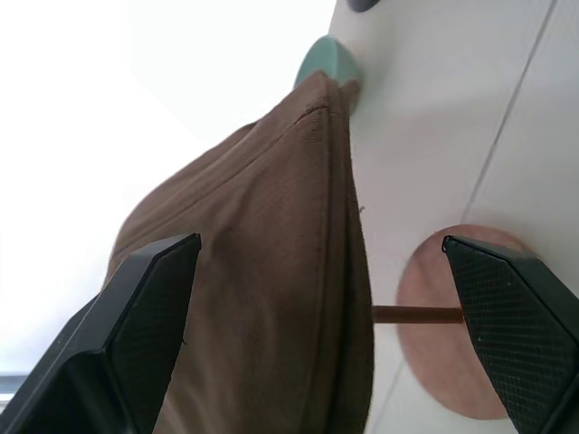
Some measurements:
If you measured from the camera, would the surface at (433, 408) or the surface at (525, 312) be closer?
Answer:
the surface at (525, 312)
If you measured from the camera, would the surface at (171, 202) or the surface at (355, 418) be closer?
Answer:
the surface at (355, 418)
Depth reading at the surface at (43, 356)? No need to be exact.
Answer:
59 millimetres
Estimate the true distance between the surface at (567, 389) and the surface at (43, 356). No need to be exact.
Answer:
89 millimetres
